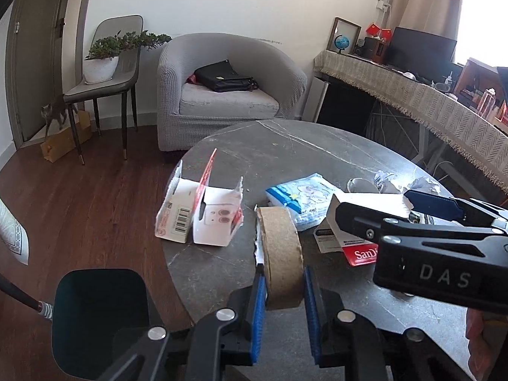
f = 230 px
If a tool sweeps the grey armchair near (191, 112) leftward in the camera image, does the grey armchair near (191, 112) get closer to the tape roll near (283, 255)?
no
If the photo were cut vertically halfway between the grey armchair near (191, 112) and the tape roll near (283, 255), would the grey armchair near (191, 112) be on the left or right piece?
left
